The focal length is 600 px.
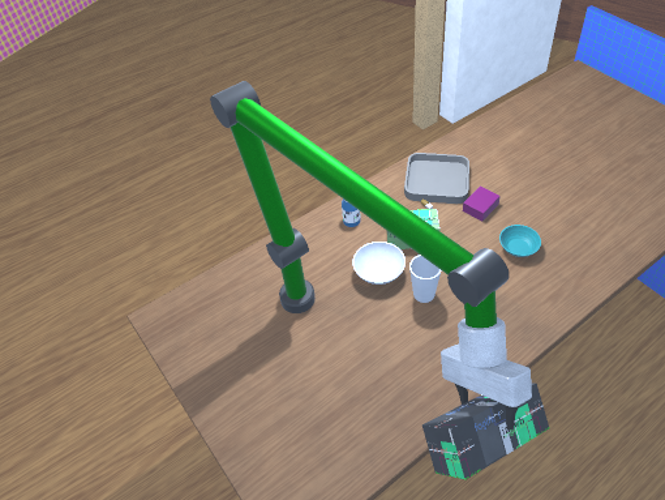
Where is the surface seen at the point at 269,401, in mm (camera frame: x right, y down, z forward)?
(-130, 312, 1273)

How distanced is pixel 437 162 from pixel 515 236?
1.110 feet

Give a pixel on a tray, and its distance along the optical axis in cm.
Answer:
[437,178], 165.7 cm

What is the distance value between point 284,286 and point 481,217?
1.752 feet

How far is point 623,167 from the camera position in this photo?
1.631m

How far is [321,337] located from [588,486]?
1.044m

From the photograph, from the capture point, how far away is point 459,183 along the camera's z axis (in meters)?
1.637

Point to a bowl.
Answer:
(519, 240)

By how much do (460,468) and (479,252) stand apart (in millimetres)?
307

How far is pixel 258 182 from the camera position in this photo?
45.75 inches

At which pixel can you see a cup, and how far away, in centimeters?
[424,286], 133.8 centimeters

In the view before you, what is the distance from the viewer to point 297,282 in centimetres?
134.7

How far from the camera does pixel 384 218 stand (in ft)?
3.047

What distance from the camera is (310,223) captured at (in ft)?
5.206

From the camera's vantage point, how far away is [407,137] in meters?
2.904

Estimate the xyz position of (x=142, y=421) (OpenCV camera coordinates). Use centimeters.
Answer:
(-62.6, 56.4, 206.9)

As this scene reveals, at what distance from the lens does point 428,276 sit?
4.590 ft
